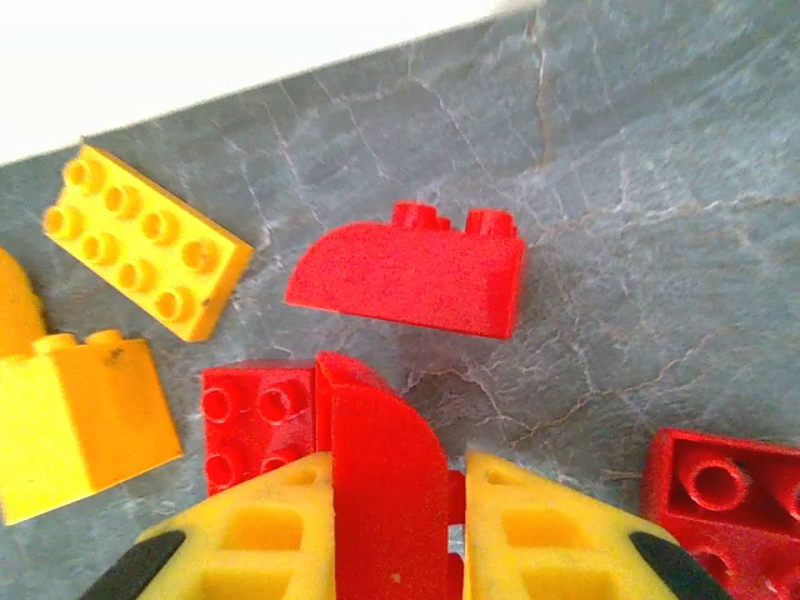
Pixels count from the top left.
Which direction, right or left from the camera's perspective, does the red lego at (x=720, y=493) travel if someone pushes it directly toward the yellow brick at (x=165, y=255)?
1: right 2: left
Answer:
2
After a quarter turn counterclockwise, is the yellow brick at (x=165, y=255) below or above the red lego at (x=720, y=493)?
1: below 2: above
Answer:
1
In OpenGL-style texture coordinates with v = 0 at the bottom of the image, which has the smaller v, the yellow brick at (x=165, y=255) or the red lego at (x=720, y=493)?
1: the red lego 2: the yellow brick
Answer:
1
